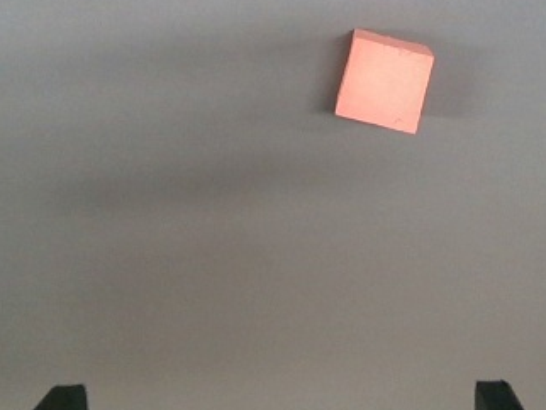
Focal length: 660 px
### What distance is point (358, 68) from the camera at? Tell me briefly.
47 cm or so.

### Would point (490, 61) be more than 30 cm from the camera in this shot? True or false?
True.

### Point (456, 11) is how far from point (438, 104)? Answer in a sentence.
That's roughly 8 cm.

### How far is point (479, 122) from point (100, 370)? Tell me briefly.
Straight line: 43 cm.

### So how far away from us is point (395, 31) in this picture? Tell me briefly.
Roughly 51 cm from the viewpoint.

